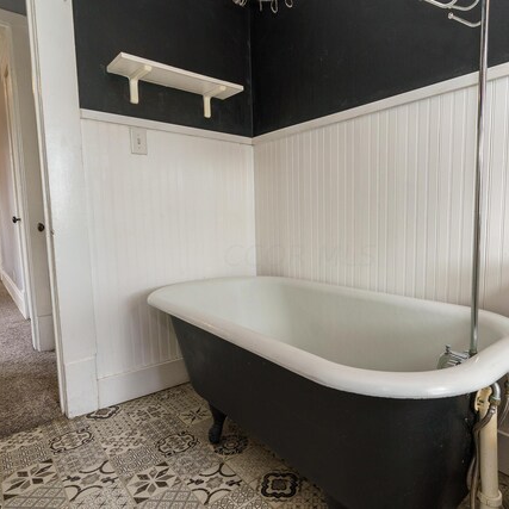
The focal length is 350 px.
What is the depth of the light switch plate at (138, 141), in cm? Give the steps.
Edges: (138, 128), (139, 155)
True size ≈ 13.4 cm
Size in the image = √((139 - 138)² + (155 - 128)²) = 27 px
Distance = focal length × true size / size in the image = 350 × 13.4 / 27 = 173.7 cm
